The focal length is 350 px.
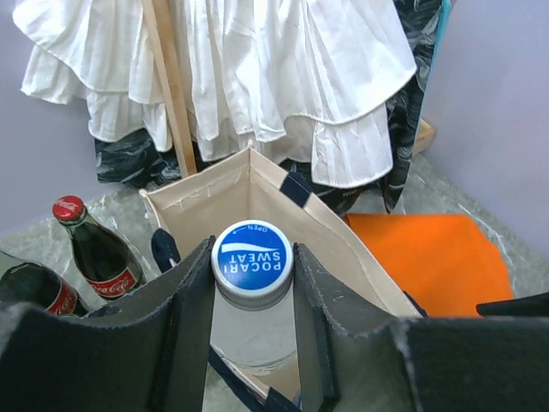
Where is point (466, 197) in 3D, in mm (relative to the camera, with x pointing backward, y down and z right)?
(-746, -17, 413)

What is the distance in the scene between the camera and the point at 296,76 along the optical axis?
41.3 cm

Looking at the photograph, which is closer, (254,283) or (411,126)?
(254,283)

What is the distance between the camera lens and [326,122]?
1.386ft

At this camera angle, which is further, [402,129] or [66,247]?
[66,247]

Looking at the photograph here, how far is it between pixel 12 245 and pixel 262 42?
56.7 centimetres

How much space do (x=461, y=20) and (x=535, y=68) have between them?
0.518 feet

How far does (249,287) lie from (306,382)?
3.4cm

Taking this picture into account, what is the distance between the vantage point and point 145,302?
0.267ft

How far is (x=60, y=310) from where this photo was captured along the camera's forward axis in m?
0.403

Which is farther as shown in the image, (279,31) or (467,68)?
(467,68)

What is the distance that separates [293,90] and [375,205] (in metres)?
0.372

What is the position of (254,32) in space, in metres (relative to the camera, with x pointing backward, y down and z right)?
(-0.365, -0.183, -0.021)

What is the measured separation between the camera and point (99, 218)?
2.137 ft

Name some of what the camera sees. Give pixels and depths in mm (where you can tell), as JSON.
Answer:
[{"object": "canvas bag", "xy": [211, 197], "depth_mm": 441}, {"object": "clear bottle", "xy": [253, 259]}]

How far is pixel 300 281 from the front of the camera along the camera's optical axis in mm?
114

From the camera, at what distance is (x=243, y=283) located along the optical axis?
11.8 centimetres

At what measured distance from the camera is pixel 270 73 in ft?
1.274
